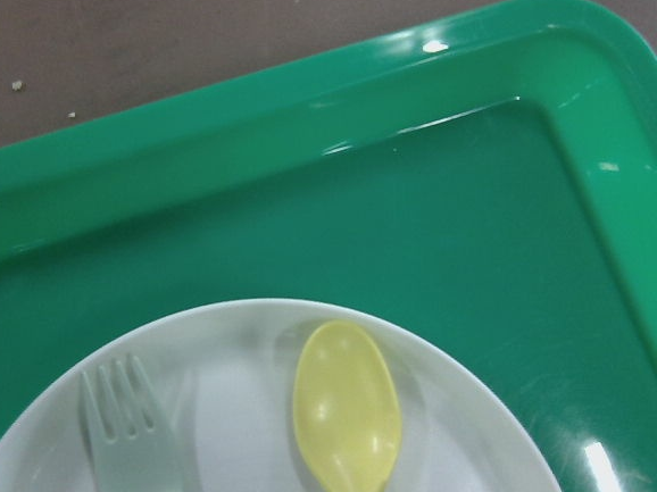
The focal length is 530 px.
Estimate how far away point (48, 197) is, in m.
0.157
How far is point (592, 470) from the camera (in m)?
0.174
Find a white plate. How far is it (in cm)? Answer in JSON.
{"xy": [464, 427], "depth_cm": 16.9}
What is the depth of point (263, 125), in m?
0.162
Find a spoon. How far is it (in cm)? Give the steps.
Position in the image: (348, 418)
Opposite edges: (292, 419), (401, 419)
Span in the image = 401 - 292 = 109 px
Physical span: about 3.4 cm
Depth = focal length * physical span / span in the image = 530 * 3.4 / 109 = 16.5 cm
